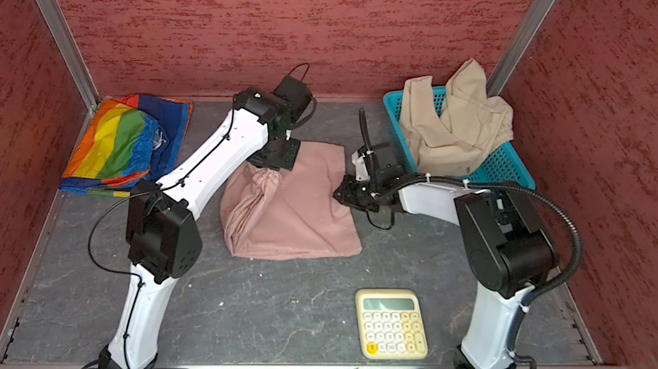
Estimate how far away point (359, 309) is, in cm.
83.6
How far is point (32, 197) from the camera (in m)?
0.976
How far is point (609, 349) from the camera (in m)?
0.822
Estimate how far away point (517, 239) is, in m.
0.537
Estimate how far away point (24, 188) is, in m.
0.936
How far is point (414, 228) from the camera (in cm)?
97.9
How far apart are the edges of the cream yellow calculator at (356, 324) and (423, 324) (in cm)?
13.3
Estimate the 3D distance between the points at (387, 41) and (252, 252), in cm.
66.3
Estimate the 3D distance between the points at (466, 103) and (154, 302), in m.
0.933
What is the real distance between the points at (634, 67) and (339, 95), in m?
0.694
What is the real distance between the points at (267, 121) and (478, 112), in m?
0.710
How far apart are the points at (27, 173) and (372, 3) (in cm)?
91.8
